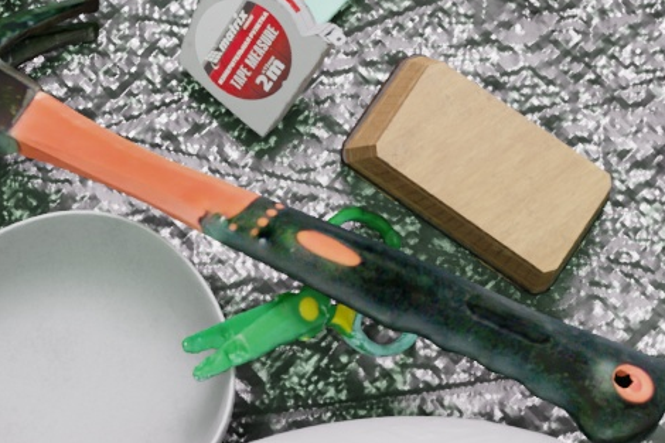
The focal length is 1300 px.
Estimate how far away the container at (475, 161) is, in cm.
56.1
